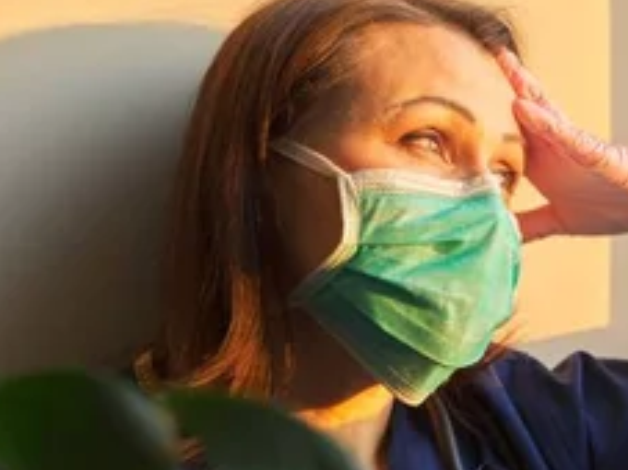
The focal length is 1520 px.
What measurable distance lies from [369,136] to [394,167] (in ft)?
0.10

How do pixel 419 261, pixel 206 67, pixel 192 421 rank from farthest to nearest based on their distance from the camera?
1. pixel 206 67
2. pixel 419 261
3. pixel 192 421

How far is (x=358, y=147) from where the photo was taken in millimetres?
1052

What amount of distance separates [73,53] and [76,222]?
0.41ft

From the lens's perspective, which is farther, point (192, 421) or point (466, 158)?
point (466, 158)

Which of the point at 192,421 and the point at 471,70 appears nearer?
the point at 192,421

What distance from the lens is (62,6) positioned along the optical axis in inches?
45.3

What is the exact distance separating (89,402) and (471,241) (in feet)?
2.14

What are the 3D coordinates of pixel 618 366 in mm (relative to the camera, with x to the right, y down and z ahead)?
(251, 108, 1234)

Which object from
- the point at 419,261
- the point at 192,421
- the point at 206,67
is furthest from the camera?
the point at 206,67

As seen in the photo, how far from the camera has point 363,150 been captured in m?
1.05

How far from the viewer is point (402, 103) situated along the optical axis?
1.07 meters

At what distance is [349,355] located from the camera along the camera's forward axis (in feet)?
3.62

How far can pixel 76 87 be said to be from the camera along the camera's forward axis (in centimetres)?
116

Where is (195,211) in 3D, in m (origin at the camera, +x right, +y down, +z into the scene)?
(-0.08, -0.02, 1.10)

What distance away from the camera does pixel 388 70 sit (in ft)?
3.53

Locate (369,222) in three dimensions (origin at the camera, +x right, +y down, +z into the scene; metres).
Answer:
(0.04, -0.01, 1.02)

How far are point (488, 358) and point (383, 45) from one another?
0.93 ft

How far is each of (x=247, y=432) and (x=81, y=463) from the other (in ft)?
0.16

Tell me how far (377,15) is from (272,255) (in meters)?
0.19

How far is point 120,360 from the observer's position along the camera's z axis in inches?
46.1

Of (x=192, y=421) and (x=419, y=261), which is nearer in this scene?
(x=192, y=421)

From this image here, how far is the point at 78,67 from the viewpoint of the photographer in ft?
3.81
